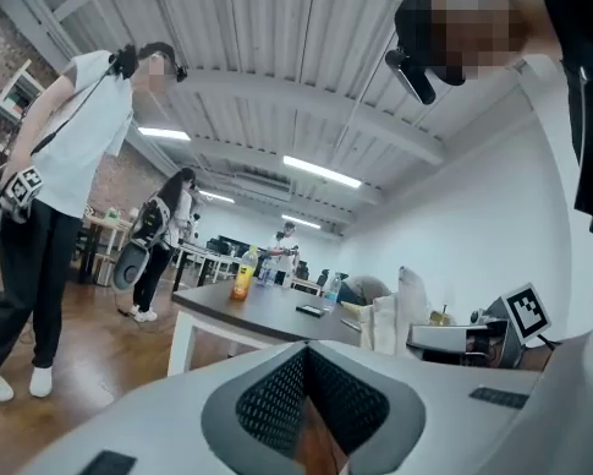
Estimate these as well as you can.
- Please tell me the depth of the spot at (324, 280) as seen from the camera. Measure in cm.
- 443.9 cm
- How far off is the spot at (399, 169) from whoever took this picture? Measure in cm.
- 290.9 cm
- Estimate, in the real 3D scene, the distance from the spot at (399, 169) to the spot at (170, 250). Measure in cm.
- 357.7 cm
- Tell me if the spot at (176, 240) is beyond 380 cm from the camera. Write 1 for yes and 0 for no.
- 0
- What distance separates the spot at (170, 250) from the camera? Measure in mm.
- 1654 mm
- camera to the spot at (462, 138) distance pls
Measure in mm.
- 1612 mm
